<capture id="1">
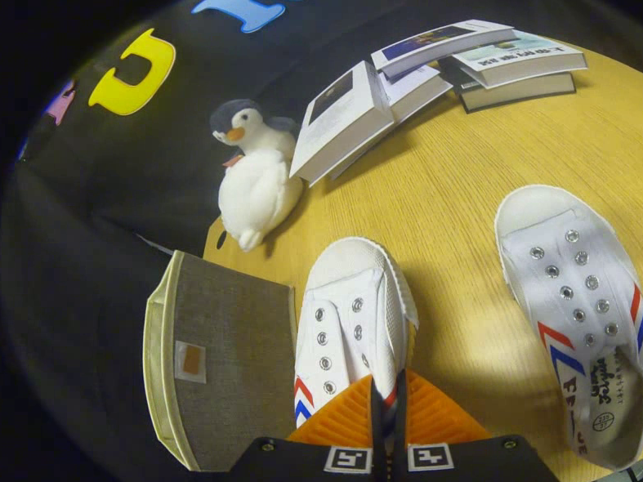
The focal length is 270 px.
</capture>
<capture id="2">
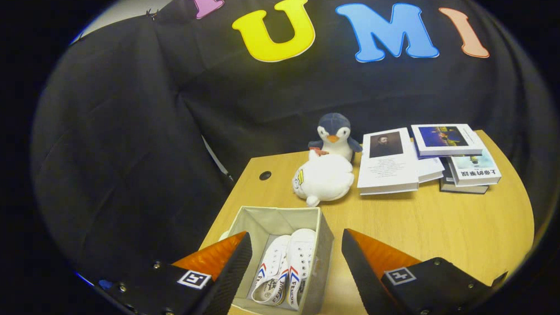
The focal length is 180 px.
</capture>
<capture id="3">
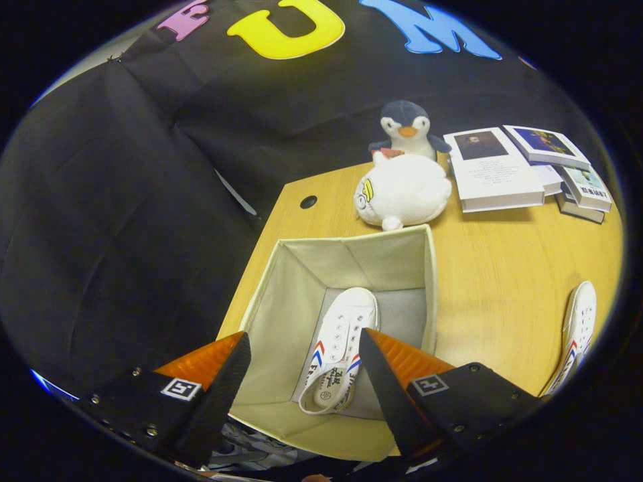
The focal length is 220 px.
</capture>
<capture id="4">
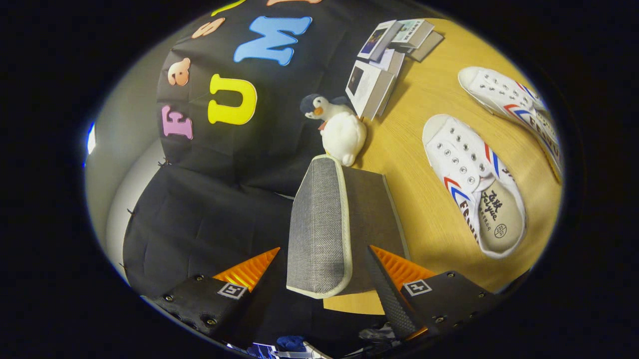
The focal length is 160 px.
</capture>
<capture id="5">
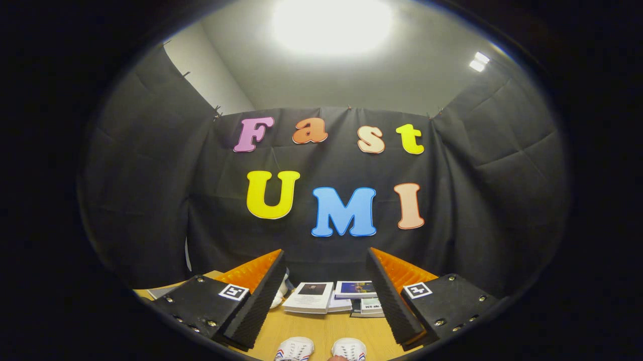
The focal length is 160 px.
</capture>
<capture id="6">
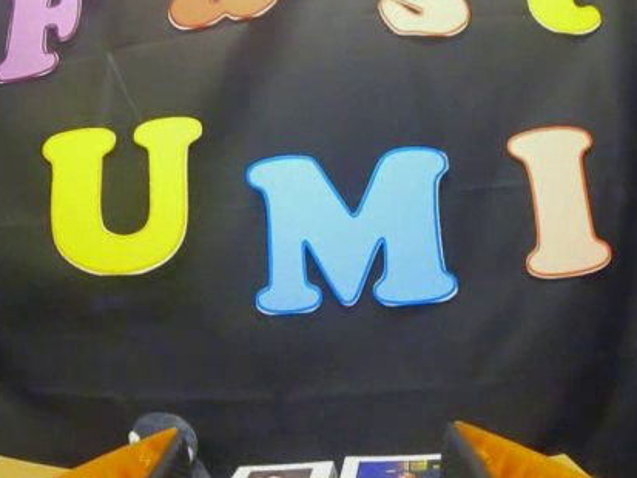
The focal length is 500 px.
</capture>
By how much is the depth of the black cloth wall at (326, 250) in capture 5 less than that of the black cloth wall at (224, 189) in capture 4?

14.3 centimeters

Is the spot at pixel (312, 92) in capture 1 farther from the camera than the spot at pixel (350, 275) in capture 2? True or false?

True

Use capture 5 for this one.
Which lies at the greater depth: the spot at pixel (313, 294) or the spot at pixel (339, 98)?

The spot at pixel (339, 98)

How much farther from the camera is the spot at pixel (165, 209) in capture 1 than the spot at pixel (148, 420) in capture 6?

20.1 centimeters

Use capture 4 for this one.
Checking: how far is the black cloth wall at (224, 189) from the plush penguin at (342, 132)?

Approximately 95.7 centimeters

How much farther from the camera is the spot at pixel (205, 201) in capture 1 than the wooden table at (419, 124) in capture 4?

59.6 centimeters

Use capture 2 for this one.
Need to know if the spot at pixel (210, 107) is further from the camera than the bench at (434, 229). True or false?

True

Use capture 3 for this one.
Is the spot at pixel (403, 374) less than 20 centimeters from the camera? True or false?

True

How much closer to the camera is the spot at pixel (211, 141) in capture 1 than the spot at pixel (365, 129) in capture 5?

41.4 centimeters

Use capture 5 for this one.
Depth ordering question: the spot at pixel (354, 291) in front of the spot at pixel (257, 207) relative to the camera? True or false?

True

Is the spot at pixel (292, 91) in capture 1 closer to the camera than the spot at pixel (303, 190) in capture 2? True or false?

False

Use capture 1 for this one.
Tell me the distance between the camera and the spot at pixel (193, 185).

Approximately 81.2 centimeters

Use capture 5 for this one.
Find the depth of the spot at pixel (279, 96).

Approximately 205.1 centimeters

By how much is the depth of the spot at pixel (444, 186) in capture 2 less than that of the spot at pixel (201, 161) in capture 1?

40.5 centimeters

